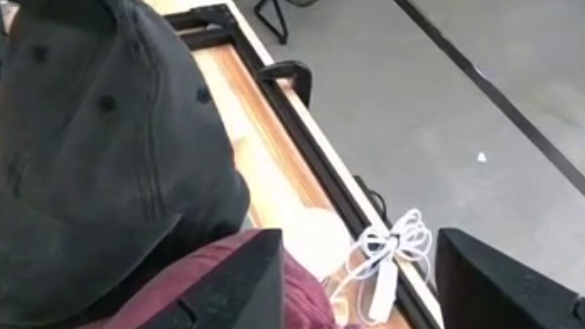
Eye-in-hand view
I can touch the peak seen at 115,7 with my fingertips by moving 12.3 cm left, 2.6 cm up and 21.7 cm forward.
